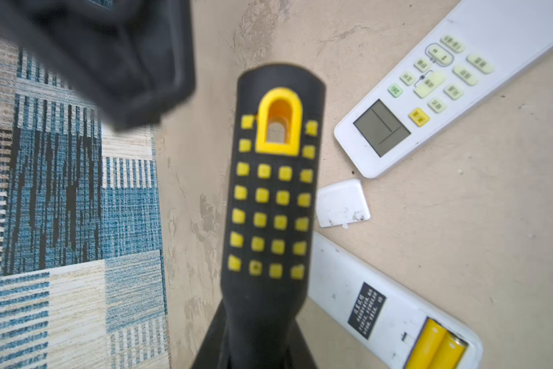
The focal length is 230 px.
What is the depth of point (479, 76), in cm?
13.7
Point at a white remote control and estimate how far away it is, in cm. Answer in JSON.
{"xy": [512, 18], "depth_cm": 12.9}
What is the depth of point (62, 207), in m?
0.447
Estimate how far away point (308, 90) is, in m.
0.054
